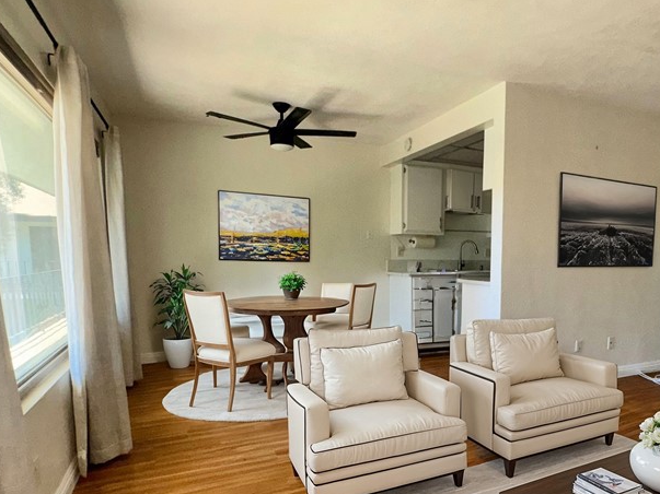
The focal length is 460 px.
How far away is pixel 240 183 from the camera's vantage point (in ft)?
19.4

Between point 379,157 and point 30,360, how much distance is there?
15.8ft

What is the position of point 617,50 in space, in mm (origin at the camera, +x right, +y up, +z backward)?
(2044, 1377, -3156)

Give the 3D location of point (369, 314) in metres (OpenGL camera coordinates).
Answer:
(0.44, -0.72, -4.77)

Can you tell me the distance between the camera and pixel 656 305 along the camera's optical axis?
4521 millimetres

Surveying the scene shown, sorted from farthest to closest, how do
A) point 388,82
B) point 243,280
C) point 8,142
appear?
point 243,280
point 388,82
point 8,142

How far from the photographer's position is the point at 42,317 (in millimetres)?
2924

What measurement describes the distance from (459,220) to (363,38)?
4.01 meters

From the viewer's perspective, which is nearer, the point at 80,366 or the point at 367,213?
the point at 80,366

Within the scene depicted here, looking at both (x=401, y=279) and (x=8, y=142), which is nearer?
(x=8, y=142)

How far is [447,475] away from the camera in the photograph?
94.9 inches

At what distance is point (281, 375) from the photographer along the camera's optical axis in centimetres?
479

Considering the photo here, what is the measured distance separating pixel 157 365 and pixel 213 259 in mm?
1373

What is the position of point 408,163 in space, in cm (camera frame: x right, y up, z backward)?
(108, 106, -610)

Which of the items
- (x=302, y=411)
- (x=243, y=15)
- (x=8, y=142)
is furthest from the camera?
(x=243, y=15)

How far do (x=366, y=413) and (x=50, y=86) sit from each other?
2585 millimetres

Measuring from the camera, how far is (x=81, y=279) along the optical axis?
9.31ft

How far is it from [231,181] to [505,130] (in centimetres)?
331

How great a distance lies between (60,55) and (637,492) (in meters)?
3.54

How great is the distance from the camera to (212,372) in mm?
4648

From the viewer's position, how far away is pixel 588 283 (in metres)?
4.22

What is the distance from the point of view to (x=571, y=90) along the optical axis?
3971mm

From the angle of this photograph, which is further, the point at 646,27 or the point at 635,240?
the point at 635,240
